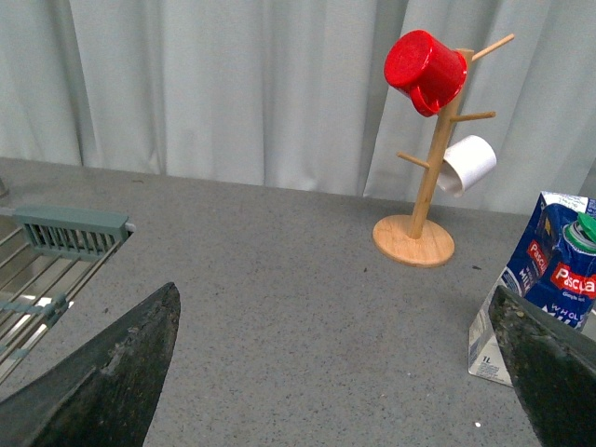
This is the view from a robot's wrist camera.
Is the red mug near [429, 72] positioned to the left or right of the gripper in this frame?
That's right.

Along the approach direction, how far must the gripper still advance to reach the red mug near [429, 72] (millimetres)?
357 mm from the fingertips.

